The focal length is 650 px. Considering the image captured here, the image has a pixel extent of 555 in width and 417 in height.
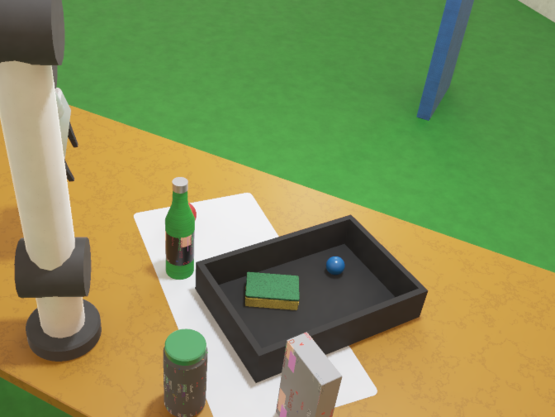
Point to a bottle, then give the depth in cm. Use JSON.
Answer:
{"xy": [179, 233], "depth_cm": 127.3}

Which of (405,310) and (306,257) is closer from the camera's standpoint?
(405,310)

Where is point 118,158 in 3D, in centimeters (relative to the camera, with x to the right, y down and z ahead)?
(-41.5, -13.0, 167.9)

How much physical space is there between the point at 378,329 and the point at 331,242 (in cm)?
25.3

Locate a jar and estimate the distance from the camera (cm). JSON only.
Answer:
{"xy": [185, 372], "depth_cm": 101.4}

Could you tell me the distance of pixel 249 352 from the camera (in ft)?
3.777

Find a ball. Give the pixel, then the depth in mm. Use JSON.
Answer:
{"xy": [335, 266], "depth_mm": 1378}

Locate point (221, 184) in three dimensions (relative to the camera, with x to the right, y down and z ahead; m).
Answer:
(-0.140, -0.061, 1.632)

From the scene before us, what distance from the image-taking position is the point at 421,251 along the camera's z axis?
1.498m

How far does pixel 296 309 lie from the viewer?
51.46 inches

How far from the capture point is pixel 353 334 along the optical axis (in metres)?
1.240

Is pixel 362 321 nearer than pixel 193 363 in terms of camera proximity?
No

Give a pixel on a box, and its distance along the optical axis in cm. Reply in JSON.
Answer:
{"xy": [307, 381], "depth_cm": 98.4}

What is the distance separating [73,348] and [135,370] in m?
0.117

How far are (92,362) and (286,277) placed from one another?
1.372 feet

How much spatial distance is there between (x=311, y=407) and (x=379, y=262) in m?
0.464

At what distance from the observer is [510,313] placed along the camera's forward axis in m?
1.370

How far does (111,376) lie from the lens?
3.754ft

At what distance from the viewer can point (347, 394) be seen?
1.167m

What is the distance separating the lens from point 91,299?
1.281 m

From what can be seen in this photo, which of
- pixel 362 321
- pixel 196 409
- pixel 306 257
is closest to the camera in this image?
pixel 196 409
